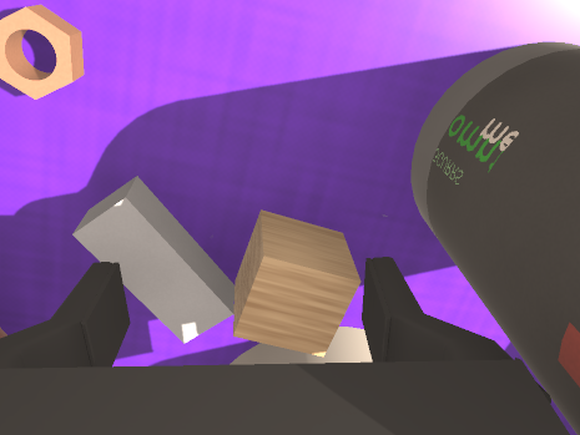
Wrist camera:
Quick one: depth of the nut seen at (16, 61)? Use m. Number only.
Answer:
0.124
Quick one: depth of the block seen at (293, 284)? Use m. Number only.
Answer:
0.135
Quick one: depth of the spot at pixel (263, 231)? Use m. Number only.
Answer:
0.142
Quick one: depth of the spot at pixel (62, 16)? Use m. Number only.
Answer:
0.125
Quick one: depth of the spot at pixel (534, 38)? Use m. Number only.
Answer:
0.138
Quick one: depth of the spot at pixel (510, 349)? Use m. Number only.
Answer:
0.190
